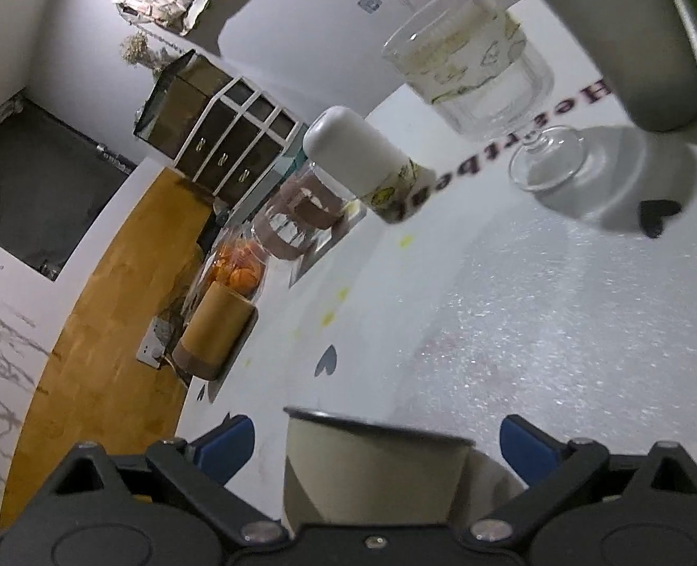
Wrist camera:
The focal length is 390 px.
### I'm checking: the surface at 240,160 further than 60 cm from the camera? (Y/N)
Y

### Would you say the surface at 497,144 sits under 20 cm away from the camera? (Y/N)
N

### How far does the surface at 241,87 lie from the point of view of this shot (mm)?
The depth is 1133 mm.

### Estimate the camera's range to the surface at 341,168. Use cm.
That's 34.6 cm.

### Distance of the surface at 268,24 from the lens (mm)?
I'd say 1008 mm.

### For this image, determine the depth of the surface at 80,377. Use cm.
95.4 cm.

